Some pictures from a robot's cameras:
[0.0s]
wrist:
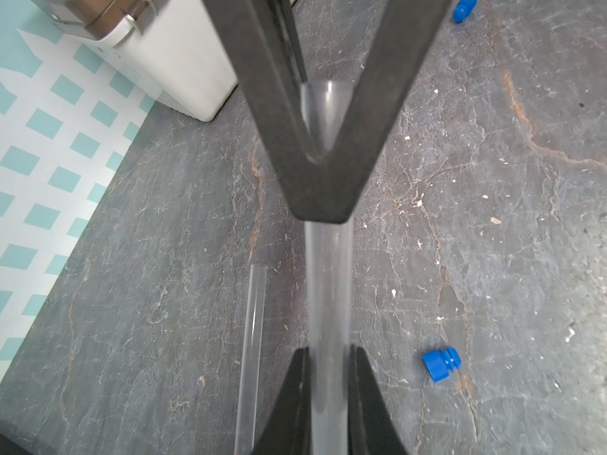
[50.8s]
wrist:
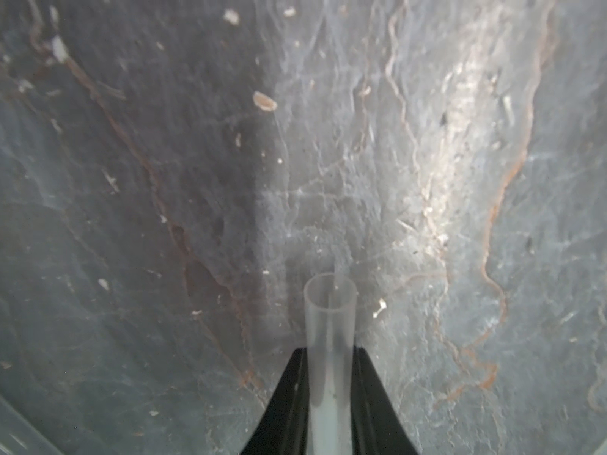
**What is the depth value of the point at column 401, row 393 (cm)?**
10.8cm

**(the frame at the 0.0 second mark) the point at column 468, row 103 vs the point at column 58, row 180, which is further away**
The point at column 58, row 180

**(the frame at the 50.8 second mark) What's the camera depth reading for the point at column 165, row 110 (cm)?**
7.4cm

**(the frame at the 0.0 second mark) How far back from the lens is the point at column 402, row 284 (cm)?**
18.8cm

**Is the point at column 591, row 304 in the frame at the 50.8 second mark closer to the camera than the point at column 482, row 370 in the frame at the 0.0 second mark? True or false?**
True

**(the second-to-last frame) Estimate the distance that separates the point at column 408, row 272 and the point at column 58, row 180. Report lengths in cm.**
53.9cm

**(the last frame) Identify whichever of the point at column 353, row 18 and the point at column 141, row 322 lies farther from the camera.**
The point at column 141, row 322

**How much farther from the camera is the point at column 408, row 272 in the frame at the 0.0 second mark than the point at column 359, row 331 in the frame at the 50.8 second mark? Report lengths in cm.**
9.2cm

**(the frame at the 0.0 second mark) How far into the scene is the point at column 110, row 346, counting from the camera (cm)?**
31.6cm

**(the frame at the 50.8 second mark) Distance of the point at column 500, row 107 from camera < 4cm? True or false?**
False

